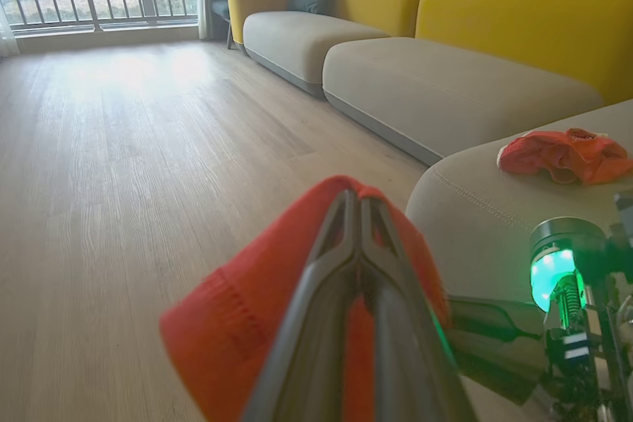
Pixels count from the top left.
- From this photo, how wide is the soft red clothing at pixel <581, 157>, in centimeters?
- 9.2 centimeters
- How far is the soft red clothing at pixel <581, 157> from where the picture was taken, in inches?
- 23.9 inches
